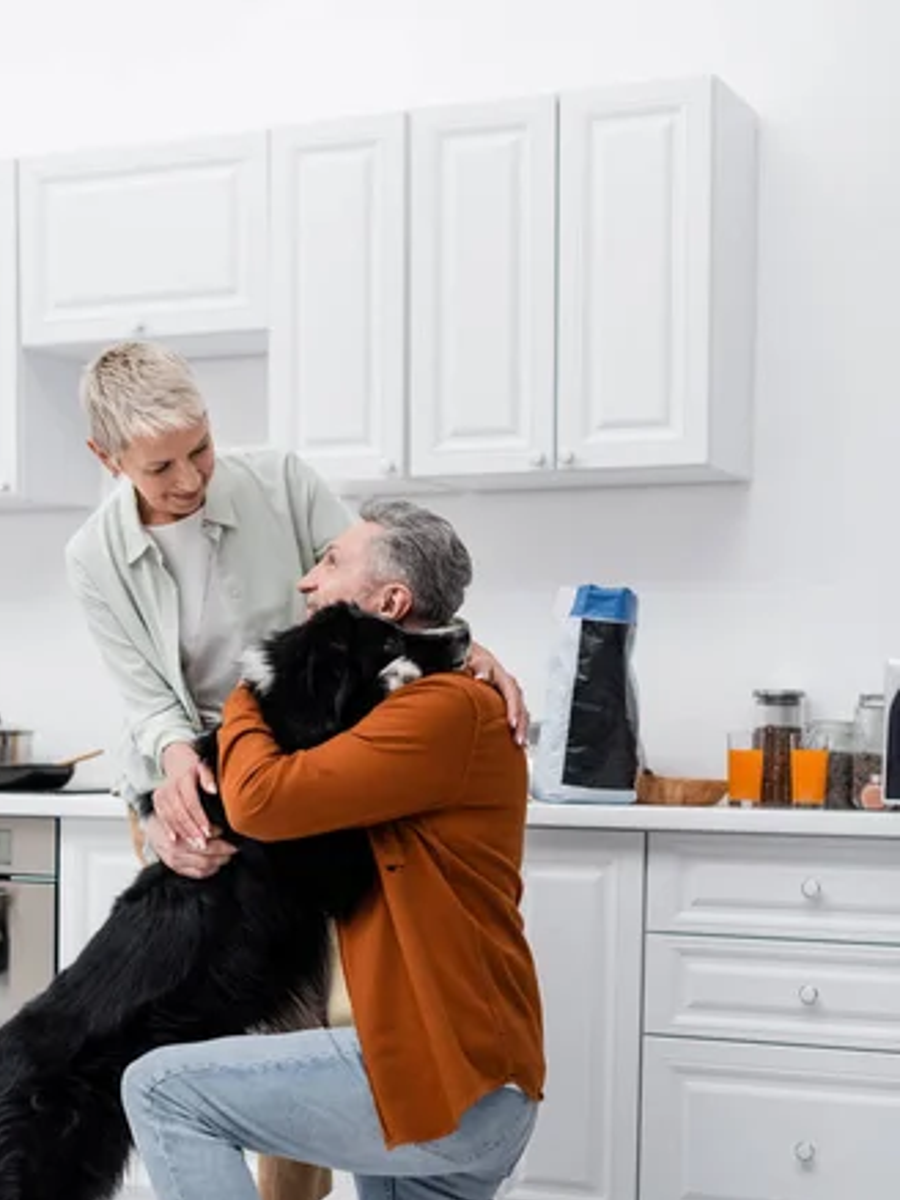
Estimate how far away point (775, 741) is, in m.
3.869
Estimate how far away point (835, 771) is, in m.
3.762
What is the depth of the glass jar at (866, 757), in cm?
385.4
